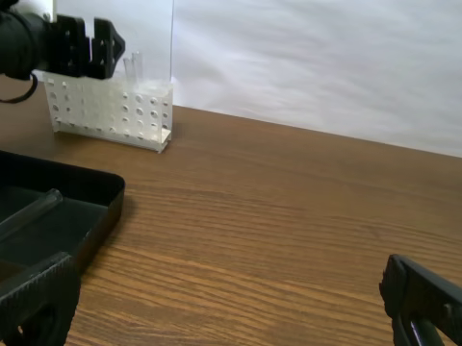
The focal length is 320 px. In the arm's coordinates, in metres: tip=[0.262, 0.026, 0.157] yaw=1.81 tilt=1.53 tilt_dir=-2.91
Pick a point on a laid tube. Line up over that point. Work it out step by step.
Laid tube: pixel (19, 220)
Where the gripper would land: below the picture
Offset right in the picture ≈ -0.207 m
Offset up in the picture ≈ 0.185 m
Picture right, in the arm's axes = (cos(yaw), sin(yaw)) = (cos(1.81), sin(1.81)) = (-0.237, 0.972)
Picture up, in the arm's axes = (-sin(yaw), cos(yaw)) = (-0.972, -0.237)
Move = offset right · picture right + offset up · picture up = -0.207 · (-0.237, 0.972) + 0.185 · (-0.972, -0.237) = (-0.131, -0.245) m
Target = tip + move = (0.262, 0.026) + (-0.131, -0.245) = (0.131, -0.219) m
Distance to move = √((-0.131)² + (-0.245)²) = 0.278 m
Lined up before moving (within 0.02 m)? 0.278 ≥ 0.02, so no
